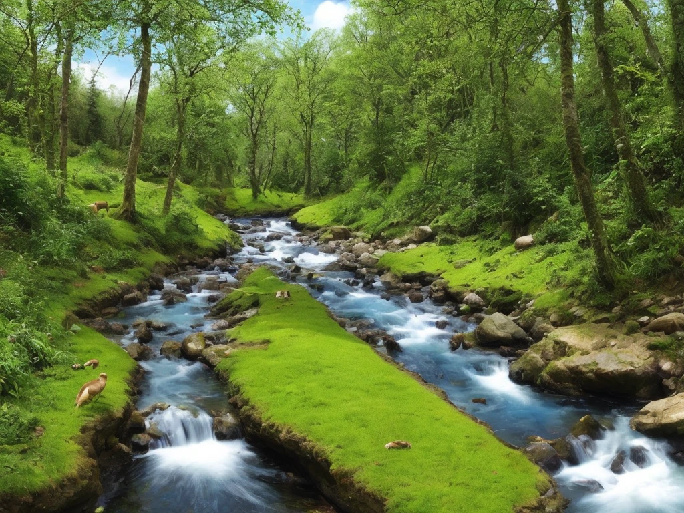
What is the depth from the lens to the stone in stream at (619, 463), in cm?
742.2
